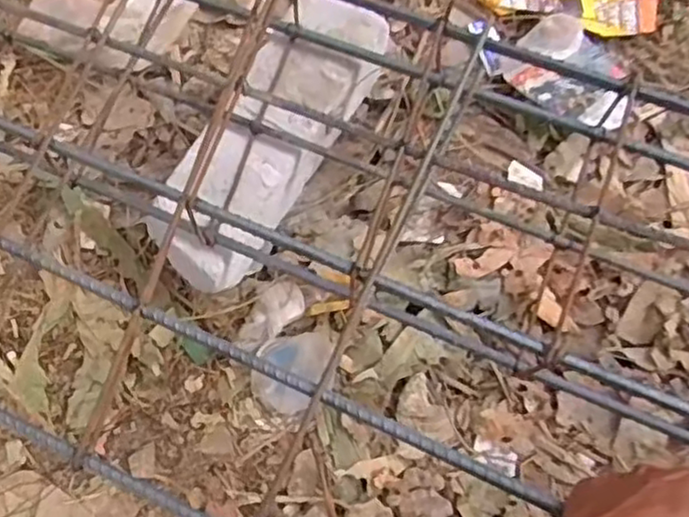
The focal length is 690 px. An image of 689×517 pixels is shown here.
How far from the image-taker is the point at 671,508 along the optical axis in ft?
1.47

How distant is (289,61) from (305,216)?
0.525 ft

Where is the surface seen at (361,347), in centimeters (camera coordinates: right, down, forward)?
(1.2, 9.3, 71.2)

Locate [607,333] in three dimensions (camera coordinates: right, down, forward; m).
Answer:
(0.249, 0.076, 0.724)

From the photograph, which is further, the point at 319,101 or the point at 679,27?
the point at 679,27

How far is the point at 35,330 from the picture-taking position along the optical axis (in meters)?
0.69

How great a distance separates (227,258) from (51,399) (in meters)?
0.24

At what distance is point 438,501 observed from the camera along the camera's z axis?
26.32 inches

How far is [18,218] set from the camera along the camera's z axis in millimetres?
730

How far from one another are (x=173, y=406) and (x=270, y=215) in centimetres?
22.2

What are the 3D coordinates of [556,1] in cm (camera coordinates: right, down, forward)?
(22.1, -27.8, 82.7)

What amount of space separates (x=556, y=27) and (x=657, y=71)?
0.12 m

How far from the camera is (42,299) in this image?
27.80 inches

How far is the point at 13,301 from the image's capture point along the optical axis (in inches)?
27.63

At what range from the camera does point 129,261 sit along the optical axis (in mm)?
723

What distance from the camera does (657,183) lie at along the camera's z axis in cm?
78.0

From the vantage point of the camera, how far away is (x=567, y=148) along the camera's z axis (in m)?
0.77

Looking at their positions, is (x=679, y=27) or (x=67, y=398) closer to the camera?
(x=67, y=398)

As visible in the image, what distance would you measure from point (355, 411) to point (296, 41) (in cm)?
38.3

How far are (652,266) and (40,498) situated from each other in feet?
2.13
